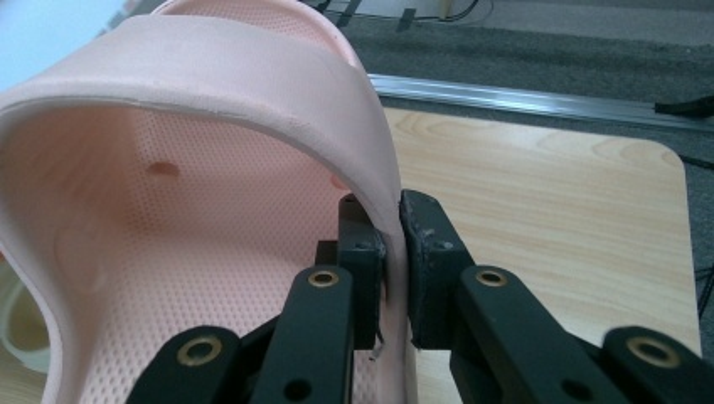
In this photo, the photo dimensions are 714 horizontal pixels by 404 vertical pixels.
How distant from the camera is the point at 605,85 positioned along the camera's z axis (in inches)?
44.09

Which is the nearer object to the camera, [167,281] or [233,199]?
[167,281]

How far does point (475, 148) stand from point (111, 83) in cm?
28.9

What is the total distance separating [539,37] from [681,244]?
1.26 meters

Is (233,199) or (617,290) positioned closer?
(233,199)

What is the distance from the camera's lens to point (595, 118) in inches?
42.02

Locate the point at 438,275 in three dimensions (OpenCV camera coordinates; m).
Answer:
(0.017, 0.015, 0.077)

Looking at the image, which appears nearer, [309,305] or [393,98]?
[309,305]

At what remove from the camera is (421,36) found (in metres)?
1.37

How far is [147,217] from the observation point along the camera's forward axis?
0.16 metres

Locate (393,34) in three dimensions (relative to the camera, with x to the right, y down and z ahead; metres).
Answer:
(0.142, -0.644, 1.407)

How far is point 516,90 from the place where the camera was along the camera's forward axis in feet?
3.82

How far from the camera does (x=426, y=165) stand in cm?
31.5

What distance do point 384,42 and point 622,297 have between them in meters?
1.34

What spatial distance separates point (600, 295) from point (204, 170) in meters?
0.25

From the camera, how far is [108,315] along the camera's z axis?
0.13 m

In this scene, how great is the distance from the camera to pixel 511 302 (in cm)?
6.4
